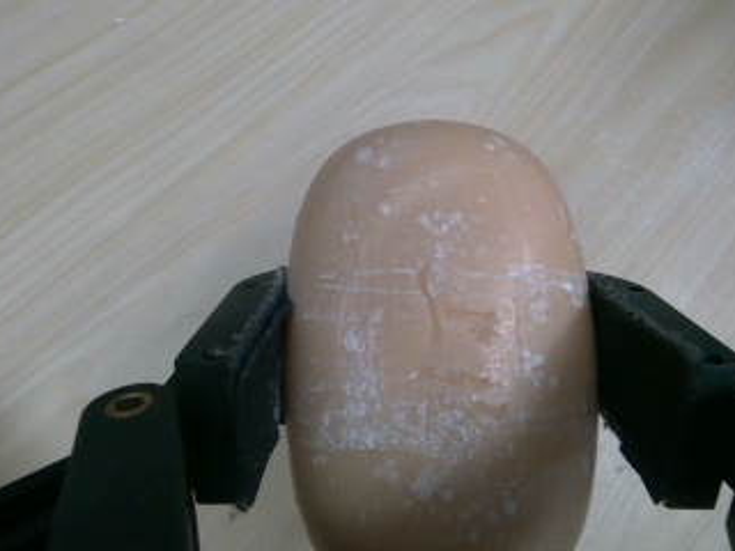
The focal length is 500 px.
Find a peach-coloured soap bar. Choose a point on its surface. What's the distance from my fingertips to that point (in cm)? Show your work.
Where the fingertips would meet: at (435, 308), depth ≈ 11.4 cm
Peach-coloured soap bar: at (442, 363), depth ≈ 7.2 cm
Forward = object depth - fingertip depth = 7.2 - 11.4 = -4.2 cm
Right of the fingertips ≈ -0.2 cm
Down from the fingertips ≈ 0.5 cm
Total distance = sqrt(forward^2 + right^2 + down^2) = sqrt((-4.2)^2 + (-0.2)^2 + 0.5^2) = 4.2 cm
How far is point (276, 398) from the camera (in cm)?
8.2
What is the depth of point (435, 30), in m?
0.232
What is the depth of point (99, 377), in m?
0.176
